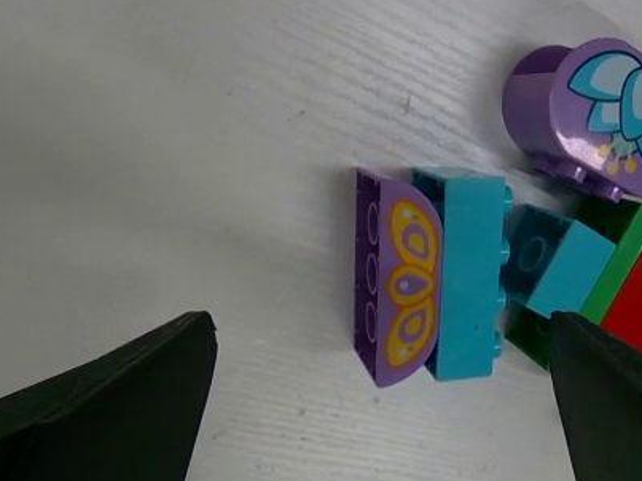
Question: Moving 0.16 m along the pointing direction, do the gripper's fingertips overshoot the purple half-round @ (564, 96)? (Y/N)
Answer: Y

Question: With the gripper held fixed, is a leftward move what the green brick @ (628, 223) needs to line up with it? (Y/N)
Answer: Y

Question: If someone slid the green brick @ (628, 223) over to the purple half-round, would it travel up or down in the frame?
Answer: Up

